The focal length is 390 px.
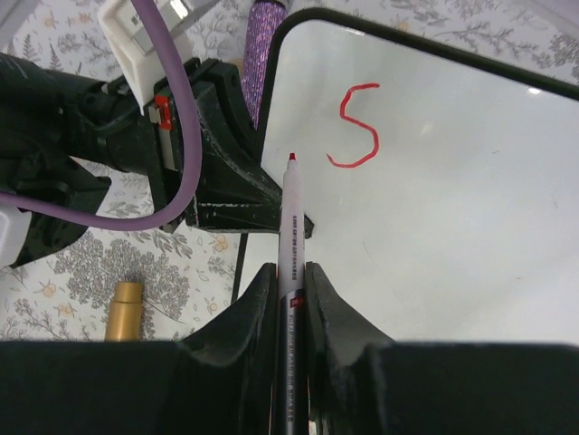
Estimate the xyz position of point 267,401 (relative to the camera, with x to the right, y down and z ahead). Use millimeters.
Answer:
(-5, 40, 86)

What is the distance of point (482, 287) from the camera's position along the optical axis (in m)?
0.262

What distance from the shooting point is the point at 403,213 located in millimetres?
244

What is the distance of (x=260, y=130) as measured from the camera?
0.238 metres

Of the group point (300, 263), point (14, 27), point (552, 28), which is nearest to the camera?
point (300, 263)

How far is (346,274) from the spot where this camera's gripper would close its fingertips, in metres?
0.150

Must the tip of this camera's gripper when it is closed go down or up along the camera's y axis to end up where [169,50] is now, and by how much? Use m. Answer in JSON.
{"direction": "up", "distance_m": 0.078}

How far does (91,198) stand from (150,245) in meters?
0.144

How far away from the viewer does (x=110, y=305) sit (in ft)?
1.289

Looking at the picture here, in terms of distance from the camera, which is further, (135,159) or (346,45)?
(135,159)

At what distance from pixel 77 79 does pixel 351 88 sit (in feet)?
0.586

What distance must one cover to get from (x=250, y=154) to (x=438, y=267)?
0.146 m

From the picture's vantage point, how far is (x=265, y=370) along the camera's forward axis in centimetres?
8.2

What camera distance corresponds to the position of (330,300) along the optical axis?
0.336ft

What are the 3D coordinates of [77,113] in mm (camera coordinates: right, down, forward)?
(-129, -63, 239)

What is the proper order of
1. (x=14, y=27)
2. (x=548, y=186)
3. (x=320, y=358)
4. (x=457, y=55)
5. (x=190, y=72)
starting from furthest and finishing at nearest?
(x=14, y=27) > (x=190, y=72) > (x=548, y=186) > (x=457, y=55) > (x=320, y=358)

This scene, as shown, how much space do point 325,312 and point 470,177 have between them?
6.28 inches

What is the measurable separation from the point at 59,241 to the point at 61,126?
0.301 feet

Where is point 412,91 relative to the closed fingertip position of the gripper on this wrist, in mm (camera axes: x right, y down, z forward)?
(61, -83, 47)

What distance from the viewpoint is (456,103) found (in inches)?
7.60

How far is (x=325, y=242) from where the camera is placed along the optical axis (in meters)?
0.279

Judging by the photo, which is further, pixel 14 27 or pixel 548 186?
pixel 14 27

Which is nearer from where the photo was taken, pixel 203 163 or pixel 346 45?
pixel 346 45

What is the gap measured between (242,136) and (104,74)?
28.0cm

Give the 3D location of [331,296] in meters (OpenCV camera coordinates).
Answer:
(0.011, 0.021, 0.105)

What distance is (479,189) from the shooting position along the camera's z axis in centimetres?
21.8

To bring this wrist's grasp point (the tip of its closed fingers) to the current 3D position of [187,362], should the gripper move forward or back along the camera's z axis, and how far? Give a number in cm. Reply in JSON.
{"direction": "back", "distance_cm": 11.1}
